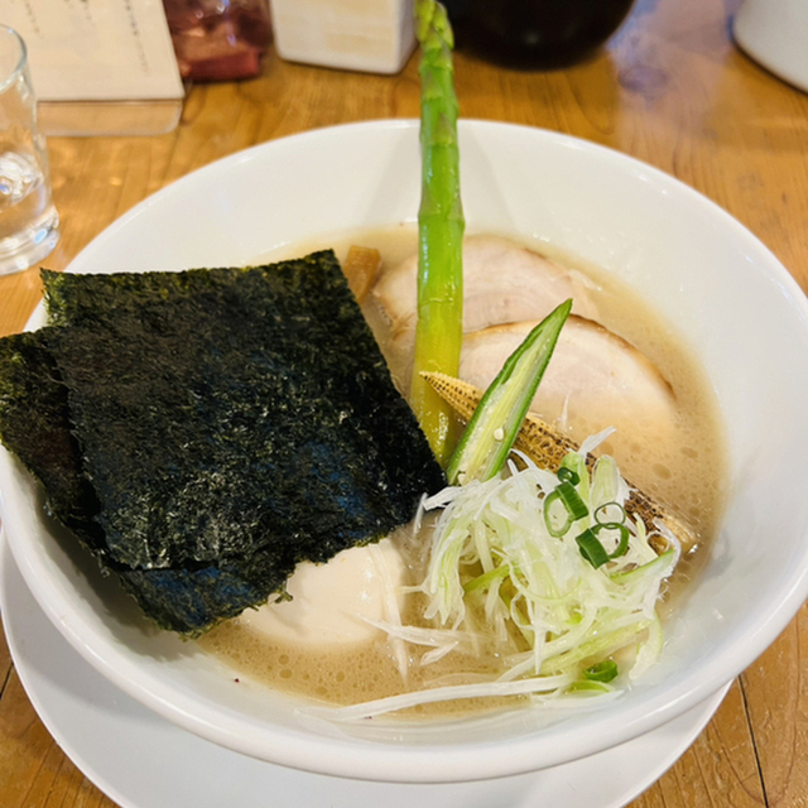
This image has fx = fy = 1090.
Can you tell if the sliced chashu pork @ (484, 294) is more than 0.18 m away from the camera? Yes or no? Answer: Yes
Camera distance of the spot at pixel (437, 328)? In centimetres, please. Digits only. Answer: 29
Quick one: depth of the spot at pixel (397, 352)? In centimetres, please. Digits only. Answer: 31
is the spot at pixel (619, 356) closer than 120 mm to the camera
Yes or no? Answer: No
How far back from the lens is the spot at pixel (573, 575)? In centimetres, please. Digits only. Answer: 23
